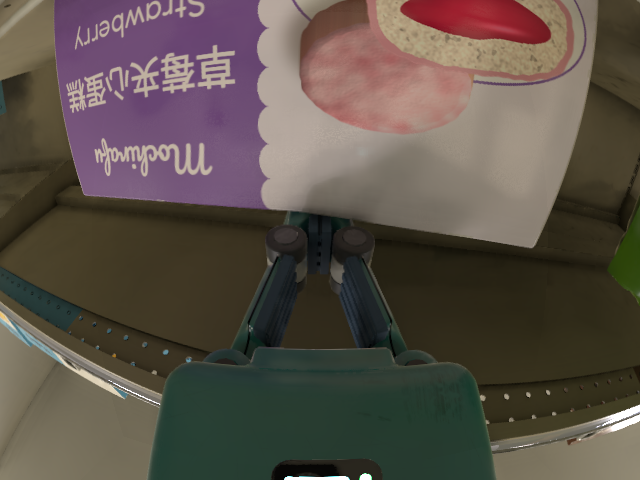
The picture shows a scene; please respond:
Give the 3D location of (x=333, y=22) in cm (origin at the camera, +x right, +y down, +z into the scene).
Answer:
(0.4, -6.6, 7.1)

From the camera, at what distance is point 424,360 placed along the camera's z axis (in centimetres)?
6.8

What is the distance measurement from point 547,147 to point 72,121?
0.695 feet

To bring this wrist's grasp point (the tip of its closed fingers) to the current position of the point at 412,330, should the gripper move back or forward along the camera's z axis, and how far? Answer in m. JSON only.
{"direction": "forward", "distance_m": 0.064}

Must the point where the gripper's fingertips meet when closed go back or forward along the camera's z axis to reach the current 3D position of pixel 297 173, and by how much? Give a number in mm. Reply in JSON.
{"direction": "back", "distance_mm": 32}

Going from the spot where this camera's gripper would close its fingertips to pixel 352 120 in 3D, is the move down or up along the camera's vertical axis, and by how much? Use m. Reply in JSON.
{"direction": "up", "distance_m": 0.024}

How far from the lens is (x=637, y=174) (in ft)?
1.027

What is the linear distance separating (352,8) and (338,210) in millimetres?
72

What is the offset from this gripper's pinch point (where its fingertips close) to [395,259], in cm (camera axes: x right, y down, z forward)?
(7.2, 3.3, 13.4)

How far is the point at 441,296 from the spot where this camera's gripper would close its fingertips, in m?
0.153

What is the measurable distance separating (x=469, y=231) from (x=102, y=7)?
0.181 m

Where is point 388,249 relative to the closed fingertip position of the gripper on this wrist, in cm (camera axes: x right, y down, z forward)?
(6.8, 2.4, 14.6)

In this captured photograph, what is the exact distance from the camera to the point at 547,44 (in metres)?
0.059

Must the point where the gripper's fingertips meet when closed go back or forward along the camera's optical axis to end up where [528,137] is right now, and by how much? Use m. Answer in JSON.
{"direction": "back", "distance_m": 0.057}

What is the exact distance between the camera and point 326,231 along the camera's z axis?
0.106 meters

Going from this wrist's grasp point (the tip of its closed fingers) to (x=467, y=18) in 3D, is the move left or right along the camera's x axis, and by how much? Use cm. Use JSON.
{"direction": "right", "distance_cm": 4.6}

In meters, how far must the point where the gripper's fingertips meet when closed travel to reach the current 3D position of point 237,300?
0.123

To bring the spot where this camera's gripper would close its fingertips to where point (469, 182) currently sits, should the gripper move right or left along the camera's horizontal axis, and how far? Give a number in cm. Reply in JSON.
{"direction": "right", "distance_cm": 5.4}

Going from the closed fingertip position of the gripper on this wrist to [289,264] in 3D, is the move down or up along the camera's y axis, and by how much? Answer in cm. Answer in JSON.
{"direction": "down", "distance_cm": 2.2}

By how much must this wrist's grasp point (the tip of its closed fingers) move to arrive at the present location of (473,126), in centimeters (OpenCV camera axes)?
(5.1, -2.3, -5.4)
